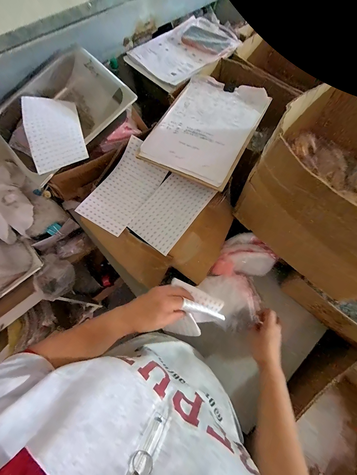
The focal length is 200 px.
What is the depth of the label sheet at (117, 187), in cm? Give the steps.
Endpoints: (141, 140), (82, 217)
Real span ≈ 23.4 cm
Apparent span = √((141 − 82)² + (217 − 140)²) = 97 px
Distance = focal length × real span / apparent span = 200 × 23.4 / 97 = 48.2 cm
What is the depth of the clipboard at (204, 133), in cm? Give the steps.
Endpoints: (251, 86), (198, 182)
Real span ≈ 27.3 cm
Apparent span = √((251 − 198)² + (182 − 86)²) = 110 px
Distance = focal length × real span / apparent span = 200 × 27.3 / 110 = 49.6 cm
